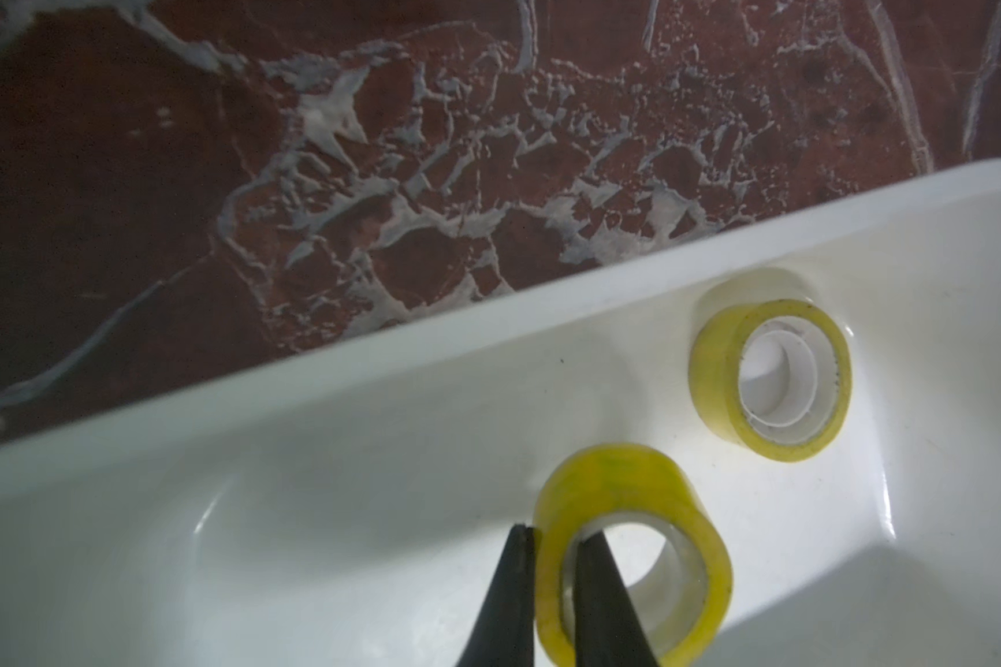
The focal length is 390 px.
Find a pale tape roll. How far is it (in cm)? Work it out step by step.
Position in the image: (783, 413)
Edge pixels: (689, 380), (851, 380)
Size in pixels = 851 - 689 = 162 px
True size ≈ 4.9 cm
Distance from the camera = focal length × true size / size in pixels = 390 × 4.9 / 162 = 11.8 cm
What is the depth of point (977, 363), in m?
0.111
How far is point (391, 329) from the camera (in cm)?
11.2
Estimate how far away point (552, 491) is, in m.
0.090
